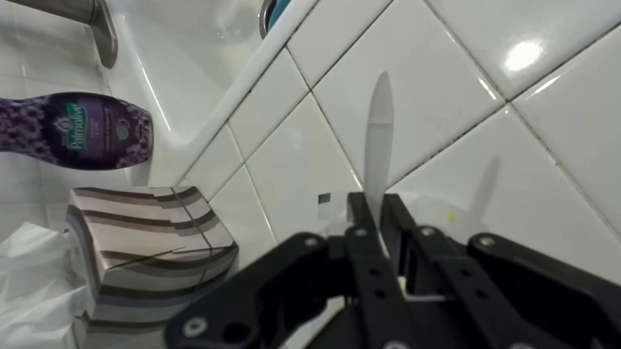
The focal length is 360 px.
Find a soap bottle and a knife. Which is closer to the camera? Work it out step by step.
Soap bottle: at (97, 131), depth ≈ 46.5 cm
Knife: at (380, 131), depth ≈ 16.3 cm
Depths: 16.3 < 46.5
Answer: knife
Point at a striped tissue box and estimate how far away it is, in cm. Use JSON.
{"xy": [155, 252], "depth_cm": 32.2}
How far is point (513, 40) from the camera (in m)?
0.209
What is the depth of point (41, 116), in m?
0.418
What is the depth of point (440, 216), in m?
0.239
